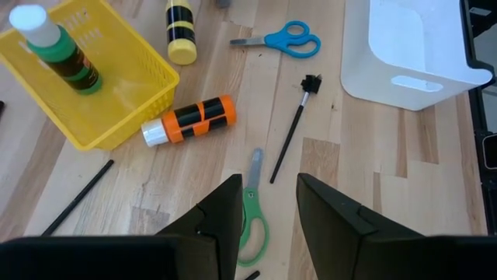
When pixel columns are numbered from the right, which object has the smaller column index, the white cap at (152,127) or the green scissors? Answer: The green scissors.
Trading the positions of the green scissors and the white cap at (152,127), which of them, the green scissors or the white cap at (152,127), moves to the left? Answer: The green scissors.
